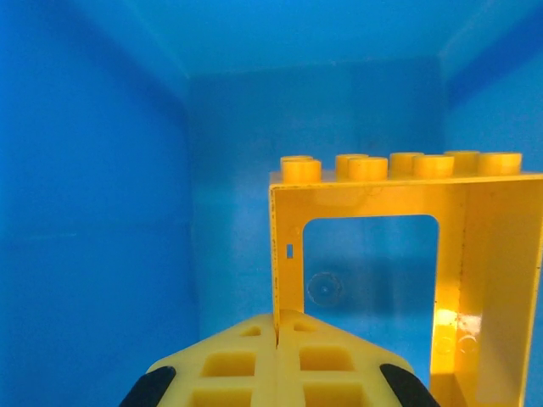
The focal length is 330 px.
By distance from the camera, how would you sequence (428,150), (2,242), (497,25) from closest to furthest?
1. (2,242)
2. (497,25)
3. (428,150)

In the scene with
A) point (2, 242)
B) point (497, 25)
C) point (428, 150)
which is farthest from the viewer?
point (428, 150)

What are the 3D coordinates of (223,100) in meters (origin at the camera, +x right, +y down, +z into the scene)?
(-0.024, -0.050, 0.161)

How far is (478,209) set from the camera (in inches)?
4.29

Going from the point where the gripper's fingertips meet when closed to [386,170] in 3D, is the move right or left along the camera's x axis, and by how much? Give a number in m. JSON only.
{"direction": "right", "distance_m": 0.026}

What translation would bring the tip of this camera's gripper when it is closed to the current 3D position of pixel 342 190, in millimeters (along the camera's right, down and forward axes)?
(23, -40, 21)

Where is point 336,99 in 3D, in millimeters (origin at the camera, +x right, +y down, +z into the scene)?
(30, -50, 158)

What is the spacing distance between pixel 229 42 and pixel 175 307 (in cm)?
11.3

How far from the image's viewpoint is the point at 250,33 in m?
0.13

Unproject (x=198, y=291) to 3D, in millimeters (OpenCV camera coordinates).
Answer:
(-36, 43, 162)

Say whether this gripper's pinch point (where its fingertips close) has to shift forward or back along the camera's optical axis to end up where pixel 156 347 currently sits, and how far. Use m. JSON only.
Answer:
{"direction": "forward", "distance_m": 0.030}

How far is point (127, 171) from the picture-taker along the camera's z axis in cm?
10.9

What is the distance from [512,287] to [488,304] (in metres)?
0.01

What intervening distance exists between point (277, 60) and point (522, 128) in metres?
0.10

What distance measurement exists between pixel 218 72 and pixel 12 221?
11.8 centimetres

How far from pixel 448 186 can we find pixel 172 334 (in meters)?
0.12

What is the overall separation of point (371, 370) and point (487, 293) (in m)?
0.07

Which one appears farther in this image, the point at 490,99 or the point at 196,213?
the point at 196,213

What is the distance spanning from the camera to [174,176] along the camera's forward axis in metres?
0.14

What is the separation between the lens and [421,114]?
0.15 m

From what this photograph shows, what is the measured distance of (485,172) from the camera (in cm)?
8.4

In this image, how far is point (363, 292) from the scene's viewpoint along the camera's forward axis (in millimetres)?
157

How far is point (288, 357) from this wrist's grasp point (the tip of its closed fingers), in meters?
0.03

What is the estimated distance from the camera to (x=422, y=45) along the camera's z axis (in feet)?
0.48

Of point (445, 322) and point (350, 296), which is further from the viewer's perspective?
point (350, 296)

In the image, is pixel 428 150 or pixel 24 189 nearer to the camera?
pixel 24 189

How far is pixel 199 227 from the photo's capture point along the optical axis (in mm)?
162
